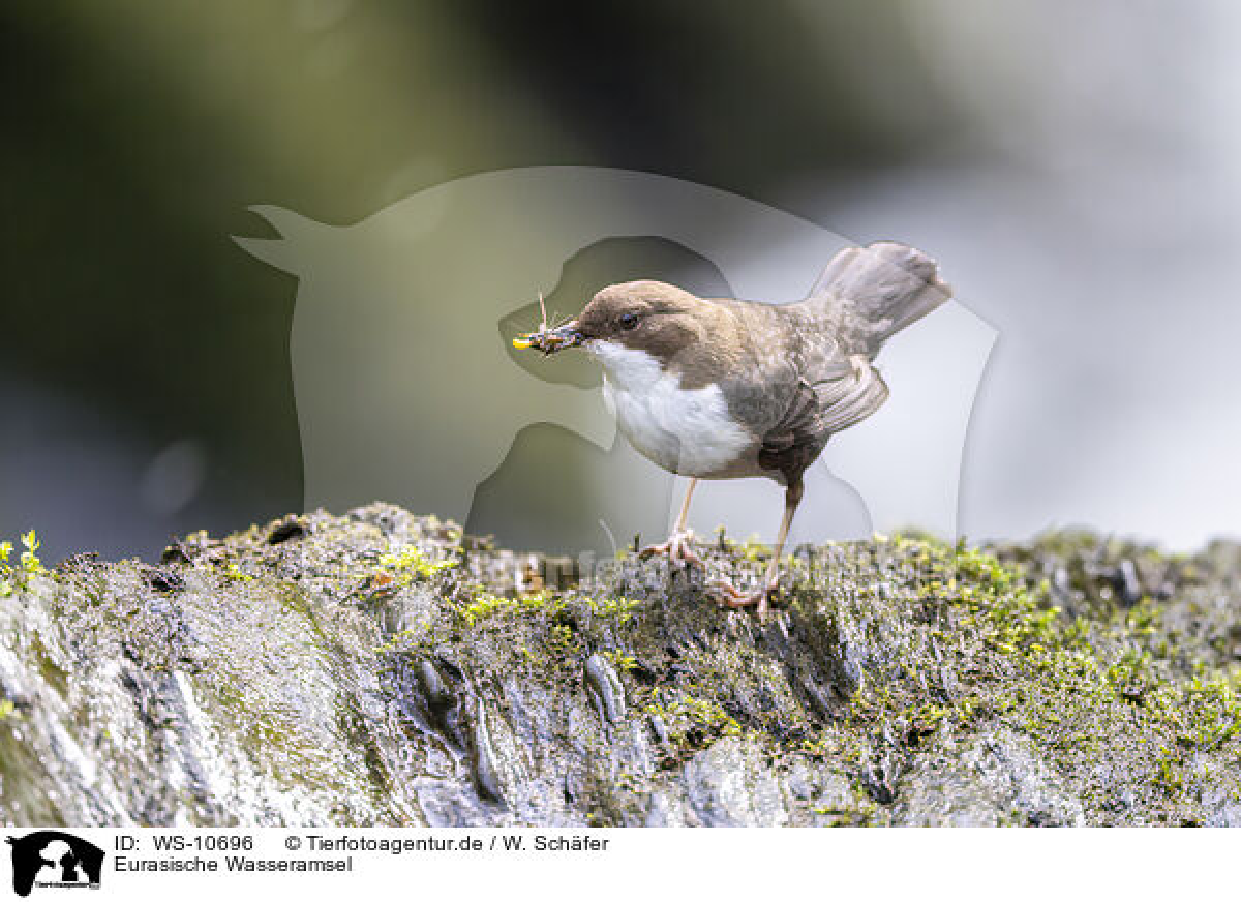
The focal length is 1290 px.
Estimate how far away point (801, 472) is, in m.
0.54
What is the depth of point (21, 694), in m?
0.42
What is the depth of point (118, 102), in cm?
62.4
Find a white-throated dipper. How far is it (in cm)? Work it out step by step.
Location: (749, 375)
Endpoints: (617, 421), (948, 296)
Span in the image = √((948 − 617)² + (421 − 296)²) = 354 px
Real span ≈ 14.0 cm
Distance = focal length × real span ÷ span in the image = 1290 × 14.0 ÷ 354 = 51.0 cm
